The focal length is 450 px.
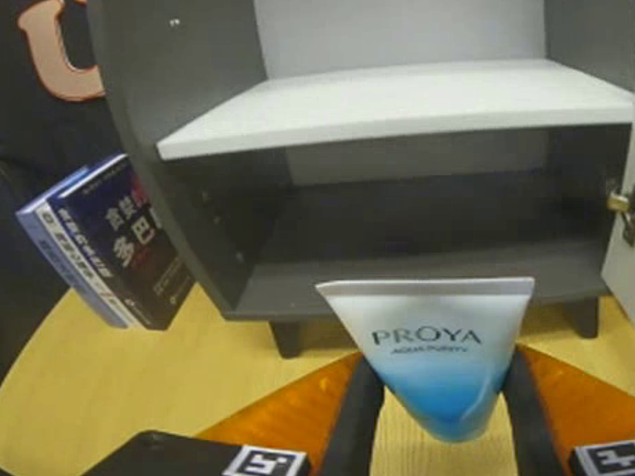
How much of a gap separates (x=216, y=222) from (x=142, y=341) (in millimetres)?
272

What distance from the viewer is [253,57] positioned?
544 millimetres

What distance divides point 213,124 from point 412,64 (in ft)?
1.035

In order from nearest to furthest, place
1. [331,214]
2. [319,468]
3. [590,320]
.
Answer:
1. [319,468]
2. [590,320]
3. [331,214]

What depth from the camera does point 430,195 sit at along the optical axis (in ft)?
2.061

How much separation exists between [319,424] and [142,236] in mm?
541

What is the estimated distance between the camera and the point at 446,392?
0.123m

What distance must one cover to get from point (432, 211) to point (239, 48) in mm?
348

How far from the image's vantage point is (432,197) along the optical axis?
61.8cm

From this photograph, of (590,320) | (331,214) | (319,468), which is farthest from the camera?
(331,214)

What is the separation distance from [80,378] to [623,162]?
2.327ft

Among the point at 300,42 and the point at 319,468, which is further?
the point at 300,42

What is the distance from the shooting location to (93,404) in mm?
497

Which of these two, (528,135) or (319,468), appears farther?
(528,135)

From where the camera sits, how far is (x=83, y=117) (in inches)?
33.42

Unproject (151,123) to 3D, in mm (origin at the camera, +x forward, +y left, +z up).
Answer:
(347, 142, 102)

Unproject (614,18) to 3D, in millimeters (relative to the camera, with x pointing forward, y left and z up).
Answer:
(289, -249, 224)

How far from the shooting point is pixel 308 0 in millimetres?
520

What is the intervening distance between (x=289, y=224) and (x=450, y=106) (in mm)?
331

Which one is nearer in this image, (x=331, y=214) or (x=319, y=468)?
(x=319, y=468)

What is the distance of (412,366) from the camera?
0.408 ft

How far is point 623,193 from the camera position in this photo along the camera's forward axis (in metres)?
0.316

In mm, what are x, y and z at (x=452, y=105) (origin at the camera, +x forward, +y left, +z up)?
(339, -105, 123)
